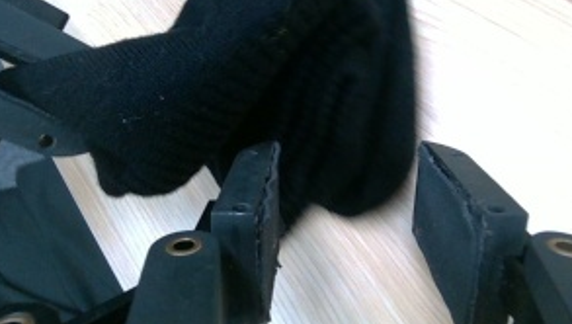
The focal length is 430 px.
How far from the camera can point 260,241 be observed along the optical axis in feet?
0.245

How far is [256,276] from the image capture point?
74mm

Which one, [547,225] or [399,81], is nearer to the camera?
[547,225]

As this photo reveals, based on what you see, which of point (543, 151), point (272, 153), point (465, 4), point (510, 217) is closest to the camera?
point (510, 217)

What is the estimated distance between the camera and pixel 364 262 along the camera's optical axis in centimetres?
12.8

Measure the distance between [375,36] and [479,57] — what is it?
34mm

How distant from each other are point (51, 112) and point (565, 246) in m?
0.097

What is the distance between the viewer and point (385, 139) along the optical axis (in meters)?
0.134

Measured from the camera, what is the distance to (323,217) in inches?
5.40

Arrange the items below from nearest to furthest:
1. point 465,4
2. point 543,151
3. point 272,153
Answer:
point 272,153, point 543,151, point 465,4

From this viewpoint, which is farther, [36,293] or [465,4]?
[36,293]

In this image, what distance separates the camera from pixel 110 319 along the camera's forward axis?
0.215 ft

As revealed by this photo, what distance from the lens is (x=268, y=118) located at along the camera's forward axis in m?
0.139

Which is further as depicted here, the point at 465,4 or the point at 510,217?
the point at 465,4

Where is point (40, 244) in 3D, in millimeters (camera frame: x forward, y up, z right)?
(244, -46, -136)

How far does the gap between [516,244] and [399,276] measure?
5.9cm

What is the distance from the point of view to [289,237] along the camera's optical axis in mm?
139

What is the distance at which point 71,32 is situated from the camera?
207 mm

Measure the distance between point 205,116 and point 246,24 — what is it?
2.1 cm

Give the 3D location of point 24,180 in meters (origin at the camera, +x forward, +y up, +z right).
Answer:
(0.263, -0.011, -0.156)

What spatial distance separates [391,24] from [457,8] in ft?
0.075

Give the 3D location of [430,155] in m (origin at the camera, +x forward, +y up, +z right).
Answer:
(0.092, 0.002, 0.032)

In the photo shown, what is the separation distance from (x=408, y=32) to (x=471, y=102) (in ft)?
0.108
